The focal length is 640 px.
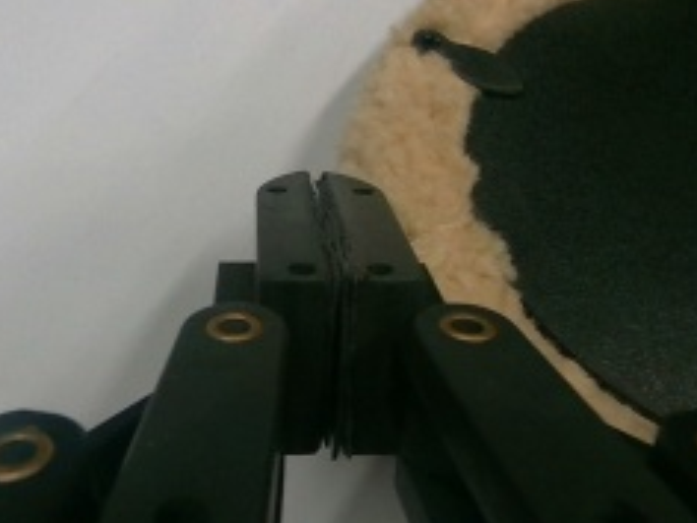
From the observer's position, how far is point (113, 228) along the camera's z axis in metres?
0.124

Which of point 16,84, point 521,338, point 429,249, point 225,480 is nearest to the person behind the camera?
point 225,480

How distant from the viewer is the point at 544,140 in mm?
134

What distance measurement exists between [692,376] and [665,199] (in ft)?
0.119

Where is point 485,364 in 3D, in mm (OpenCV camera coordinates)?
(14, 11, 71)

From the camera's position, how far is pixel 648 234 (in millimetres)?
124

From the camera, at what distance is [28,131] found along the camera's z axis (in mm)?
132

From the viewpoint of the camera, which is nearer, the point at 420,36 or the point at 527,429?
the point at 527,429

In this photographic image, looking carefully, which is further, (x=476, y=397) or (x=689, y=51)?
(x=689, y=51)

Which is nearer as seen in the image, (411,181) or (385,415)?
(385,415)

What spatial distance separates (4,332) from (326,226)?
64mm

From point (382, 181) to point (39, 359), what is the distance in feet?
0.230

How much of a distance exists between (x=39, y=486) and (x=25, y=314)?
0.069 metres

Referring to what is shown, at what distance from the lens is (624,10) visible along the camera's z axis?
15.8 centimetres

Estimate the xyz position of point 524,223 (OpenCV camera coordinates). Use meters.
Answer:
(0.032, -0.007, 0.122)

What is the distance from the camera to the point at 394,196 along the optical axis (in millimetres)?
117

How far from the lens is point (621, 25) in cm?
15.5

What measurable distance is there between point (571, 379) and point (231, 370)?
2.53 inches

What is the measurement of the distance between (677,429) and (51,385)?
0.311 ft

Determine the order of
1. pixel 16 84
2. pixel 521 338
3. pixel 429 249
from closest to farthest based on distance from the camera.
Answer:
pixel 521 338, pixel 429 249, pixel 16 84

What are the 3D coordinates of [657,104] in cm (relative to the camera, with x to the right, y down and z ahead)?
(6.4, -3.3, 14.3)

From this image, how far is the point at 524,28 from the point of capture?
151 millimetres

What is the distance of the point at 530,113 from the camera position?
0.138 metres
